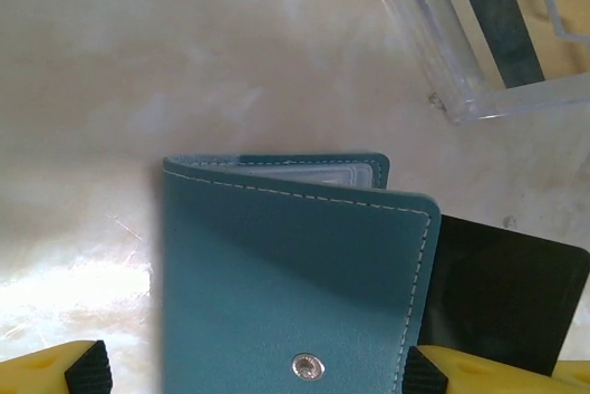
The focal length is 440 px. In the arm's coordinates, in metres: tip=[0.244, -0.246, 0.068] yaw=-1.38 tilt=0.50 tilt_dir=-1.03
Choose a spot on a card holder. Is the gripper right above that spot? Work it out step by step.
Card holder: at (297, 272)
Going straight down, the gripper lands at: (200, 294)
Error right in the image ≈ 0.020 m
Error up in the image ≈ 0.012 m
Image right, in the arm's axes = (cos(yaw), sin(yaw)) = (cos(-1.38), sin(-1.38)) = (0.190, -0.982)
Image up, in the arm's axes = (-sin(yaw), cos(yaw)) = (0.982, 0.190)
Move = error right · image right + error up · image up = 0.020 · (0.190, -0.982) + 0.012 · (0.982, 0.190) = (0.016, -0.017) m
Target = tip + move = (0.244, -0.246) + (0.016, -0.017) = (0.260, -0.263) m
Distance to move = √(0.016² + (-0.017)²) = 0.023 m
Lined up (within 0.02 m)? 0.023 ≥ 0.02, so no
